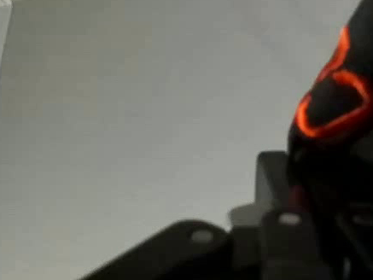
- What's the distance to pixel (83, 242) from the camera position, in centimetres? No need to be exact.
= 93
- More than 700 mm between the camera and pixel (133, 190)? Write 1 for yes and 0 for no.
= 1
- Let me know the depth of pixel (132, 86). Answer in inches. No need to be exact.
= 42
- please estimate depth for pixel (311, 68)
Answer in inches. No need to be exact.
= 35
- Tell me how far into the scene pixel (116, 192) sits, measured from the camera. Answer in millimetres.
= 952
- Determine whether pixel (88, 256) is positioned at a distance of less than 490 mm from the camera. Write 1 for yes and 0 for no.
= 0
